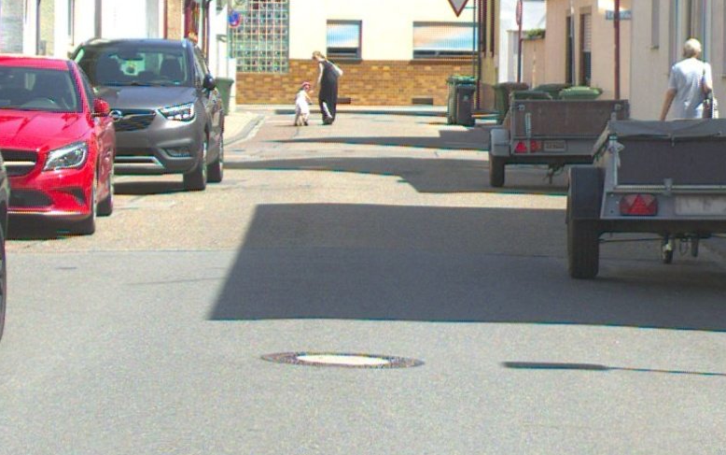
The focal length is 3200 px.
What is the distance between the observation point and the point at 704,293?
2033 cm

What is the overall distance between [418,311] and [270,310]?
2.81ft

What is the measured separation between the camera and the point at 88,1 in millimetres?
43403

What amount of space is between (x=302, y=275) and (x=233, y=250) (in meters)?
3.04

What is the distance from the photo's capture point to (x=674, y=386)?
14.7 metres

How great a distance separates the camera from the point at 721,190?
20.1 metres

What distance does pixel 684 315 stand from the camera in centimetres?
1875

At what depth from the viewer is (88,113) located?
2597 cm

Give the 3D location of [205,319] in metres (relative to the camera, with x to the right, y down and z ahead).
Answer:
(-0.87, 0.51, 17.79)

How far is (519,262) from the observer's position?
22787mm

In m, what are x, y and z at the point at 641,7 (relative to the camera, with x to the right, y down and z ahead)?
(4.68, -3.66, 53.52)

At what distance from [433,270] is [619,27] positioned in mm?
32738

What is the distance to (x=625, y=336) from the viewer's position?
1724cm

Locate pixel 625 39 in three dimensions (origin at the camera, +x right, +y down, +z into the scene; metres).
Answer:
(4.42, -3.13, 53.58)

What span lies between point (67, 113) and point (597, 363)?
11.0m

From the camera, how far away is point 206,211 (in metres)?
29.0
